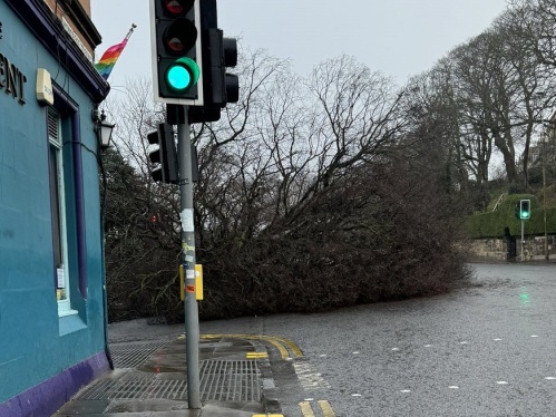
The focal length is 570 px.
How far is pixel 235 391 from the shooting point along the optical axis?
667 centimetres

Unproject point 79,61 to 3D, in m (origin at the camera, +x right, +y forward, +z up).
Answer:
(-2.62, 7.75, 1.94)

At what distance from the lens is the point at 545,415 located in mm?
5243

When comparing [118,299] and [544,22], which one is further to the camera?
[544,22]

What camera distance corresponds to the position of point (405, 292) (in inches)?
675

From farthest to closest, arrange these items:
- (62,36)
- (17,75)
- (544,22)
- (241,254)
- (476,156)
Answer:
1. (476,156)
2. (544,22)
3. (241,254)
4. (62,36)
5. (17,75)

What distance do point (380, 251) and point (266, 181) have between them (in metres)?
3.93

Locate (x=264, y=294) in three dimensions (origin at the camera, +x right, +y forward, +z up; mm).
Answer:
(-370, 16112, -2416)

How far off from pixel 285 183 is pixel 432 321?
6.78 metres

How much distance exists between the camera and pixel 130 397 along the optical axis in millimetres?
6381

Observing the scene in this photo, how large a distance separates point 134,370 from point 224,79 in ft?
14.8

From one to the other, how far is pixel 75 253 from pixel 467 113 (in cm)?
3822

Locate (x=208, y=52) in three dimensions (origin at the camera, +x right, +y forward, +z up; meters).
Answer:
(-0.70, 5.88, 1.58)

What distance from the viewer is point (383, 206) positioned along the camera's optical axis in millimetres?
17107

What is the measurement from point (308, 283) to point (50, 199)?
1002 cm

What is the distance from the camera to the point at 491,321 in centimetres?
1138

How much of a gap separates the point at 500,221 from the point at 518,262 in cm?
430

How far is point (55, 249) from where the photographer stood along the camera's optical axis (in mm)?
7167

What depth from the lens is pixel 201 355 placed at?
381 inches

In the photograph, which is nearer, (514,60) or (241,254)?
(241,254)

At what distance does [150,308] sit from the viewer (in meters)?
16.6

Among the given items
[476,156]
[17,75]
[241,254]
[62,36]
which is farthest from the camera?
[476,156]

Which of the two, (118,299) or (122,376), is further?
(118,299)
